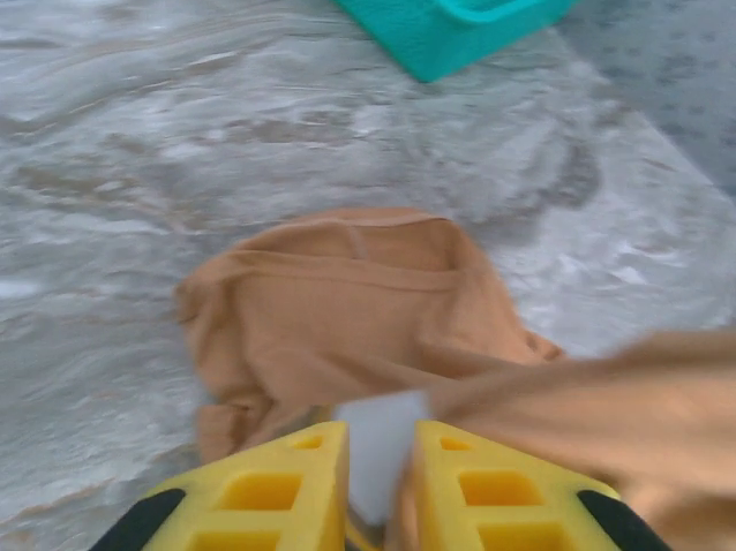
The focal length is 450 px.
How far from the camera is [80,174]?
33.4cm

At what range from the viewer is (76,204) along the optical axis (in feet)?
1.060

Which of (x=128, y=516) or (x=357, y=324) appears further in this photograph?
(x=357, y=324)

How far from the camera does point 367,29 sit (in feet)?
1.586

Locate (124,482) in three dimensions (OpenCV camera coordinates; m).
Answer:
(-0.139, 0.118, 0.256)

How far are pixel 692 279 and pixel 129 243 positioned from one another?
1.697ft

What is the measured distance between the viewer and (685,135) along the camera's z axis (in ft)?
1.965

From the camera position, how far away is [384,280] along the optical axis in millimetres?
355

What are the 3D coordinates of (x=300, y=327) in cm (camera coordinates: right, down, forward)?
(-4.7, 3.7, 31.9)

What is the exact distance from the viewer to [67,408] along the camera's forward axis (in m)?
0.266

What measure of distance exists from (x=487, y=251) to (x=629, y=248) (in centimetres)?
16.5

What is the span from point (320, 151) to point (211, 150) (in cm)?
9.1

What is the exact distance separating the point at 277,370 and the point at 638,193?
17.25 inches

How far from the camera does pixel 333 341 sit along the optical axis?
0.321 m

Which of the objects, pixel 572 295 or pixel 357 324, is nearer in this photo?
pixel 357 324

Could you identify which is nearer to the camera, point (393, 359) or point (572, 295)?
point (393, 359)

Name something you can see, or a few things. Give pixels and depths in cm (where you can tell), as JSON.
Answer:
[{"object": "white label", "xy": [374, 460]}, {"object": "t-shirt", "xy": [333, 299], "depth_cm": 33.7}]

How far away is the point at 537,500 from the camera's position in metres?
0.063
